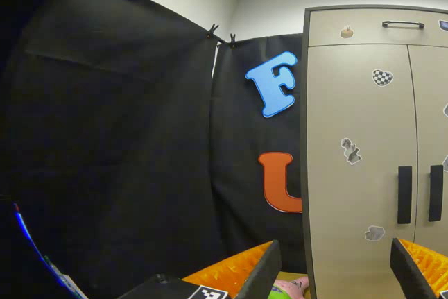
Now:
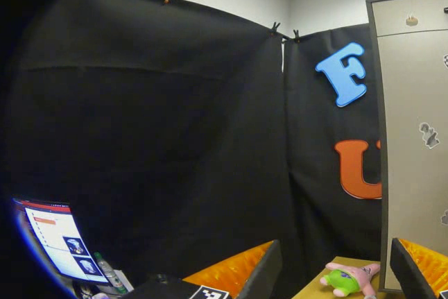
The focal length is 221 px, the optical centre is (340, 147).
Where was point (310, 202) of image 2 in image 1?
[233, 214]
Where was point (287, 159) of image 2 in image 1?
[210, 169]
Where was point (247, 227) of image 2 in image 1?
[173, 240]
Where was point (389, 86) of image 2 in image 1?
[313, 98]
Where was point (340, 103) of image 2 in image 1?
[266, 113]
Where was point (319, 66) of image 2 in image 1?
[249, 74]
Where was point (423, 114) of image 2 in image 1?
[346, 129]
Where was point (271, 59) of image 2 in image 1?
[203, 63]
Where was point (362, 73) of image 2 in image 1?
[292, 84]
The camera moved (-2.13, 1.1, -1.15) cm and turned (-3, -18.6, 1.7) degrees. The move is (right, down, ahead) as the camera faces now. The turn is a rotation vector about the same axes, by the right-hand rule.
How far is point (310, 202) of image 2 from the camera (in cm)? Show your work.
Same point in image 1: (233, 214)
Lens distortion: too large to triangulate
Depth ≈ 105.4 cm
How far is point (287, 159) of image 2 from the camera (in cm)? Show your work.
Same point in image 1: (210, 169)
Lens distortion: too large to triangulate
Depth ≈ 107.9 cm
